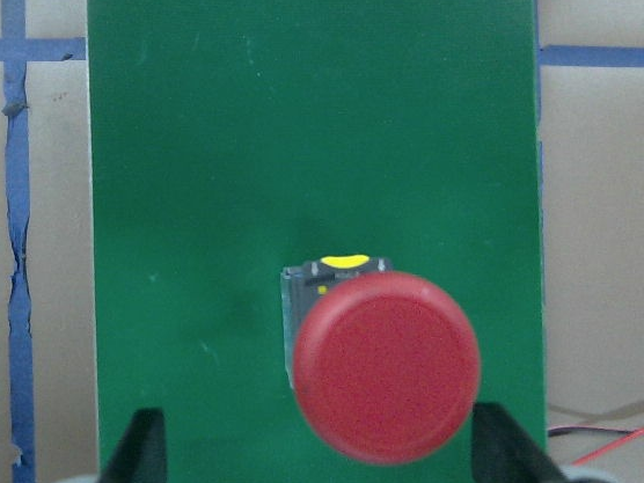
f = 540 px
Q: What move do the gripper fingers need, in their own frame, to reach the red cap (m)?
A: right 0.016m / up 0.025m / back 0.021m
